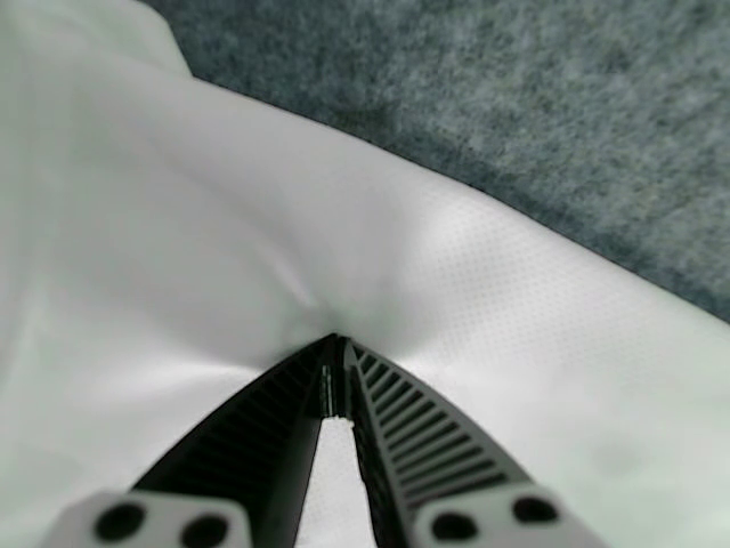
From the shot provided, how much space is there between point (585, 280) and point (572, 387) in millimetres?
29

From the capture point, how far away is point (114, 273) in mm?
124

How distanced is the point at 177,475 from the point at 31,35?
3.48 inches

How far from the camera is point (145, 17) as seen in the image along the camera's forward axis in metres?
0.10

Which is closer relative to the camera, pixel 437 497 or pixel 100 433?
pixel 437 497

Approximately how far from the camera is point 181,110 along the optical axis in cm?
10.7

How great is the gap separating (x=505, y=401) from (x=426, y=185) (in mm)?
59

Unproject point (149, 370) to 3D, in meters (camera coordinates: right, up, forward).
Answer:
(-0.053, -0.026, 0.135)

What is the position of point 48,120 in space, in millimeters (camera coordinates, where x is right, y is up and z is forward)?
(-65, 32, 110)

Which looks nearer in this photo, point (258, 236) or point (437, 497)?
point (437, 497)

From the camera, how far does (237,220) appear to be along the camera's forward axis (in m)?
0.12

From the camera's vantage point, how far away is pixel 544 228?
11.3cm

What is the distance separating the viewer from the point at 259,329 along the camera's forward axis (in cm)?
13.0

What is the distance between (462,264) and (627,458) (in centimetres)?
6.9

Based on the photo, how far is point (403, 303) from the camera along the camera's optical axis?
0.400ft

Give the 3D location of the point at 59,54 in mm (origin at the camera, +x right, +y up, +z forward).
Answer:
(-59, 43, 103)

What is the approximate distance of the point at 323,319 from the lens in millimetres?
127

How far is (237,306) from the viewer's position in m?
0.13

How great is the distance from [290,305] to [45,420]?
76mm

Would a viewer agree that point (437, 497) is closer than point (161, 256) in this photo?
Yes

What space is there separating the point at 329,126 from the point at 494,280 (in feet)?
0.17
